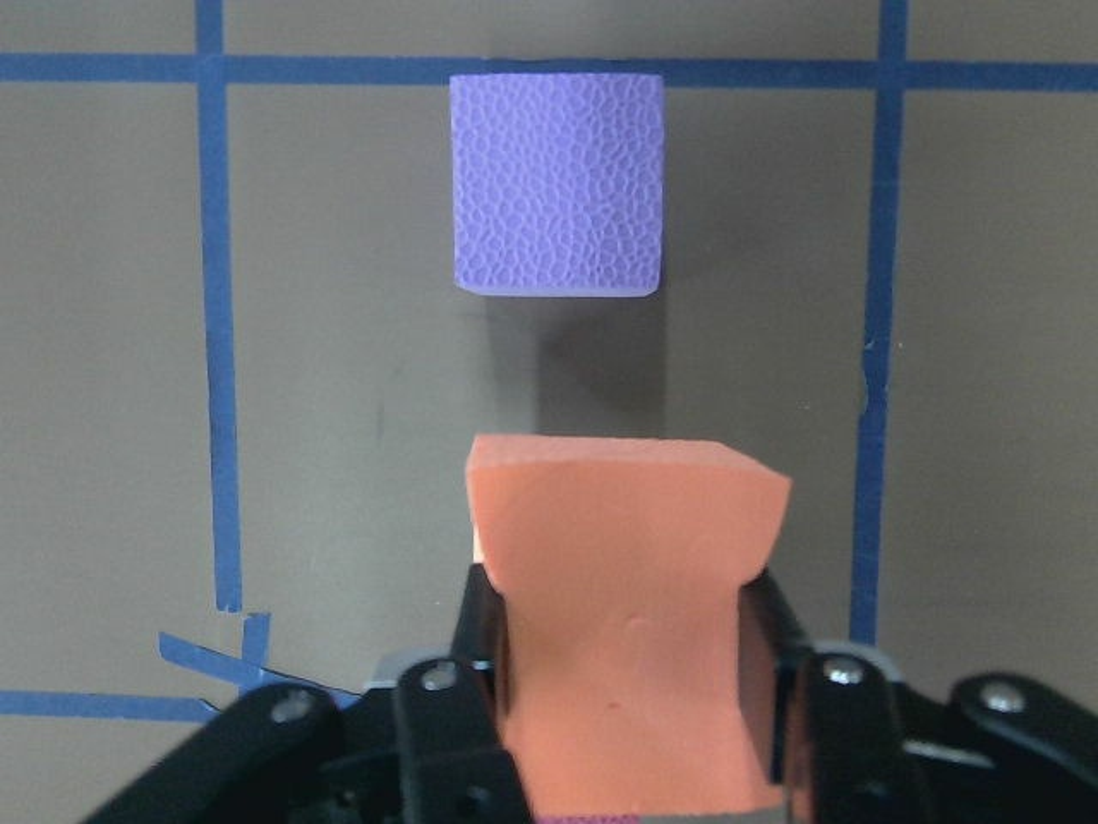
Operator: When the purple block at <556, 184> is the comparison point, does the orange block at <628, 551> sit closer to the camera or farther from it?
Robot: closer
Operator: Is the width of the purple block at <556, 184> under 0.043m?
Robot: nope
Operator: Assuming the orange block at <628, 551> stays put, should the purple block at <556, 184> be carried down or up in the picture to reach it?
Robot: down
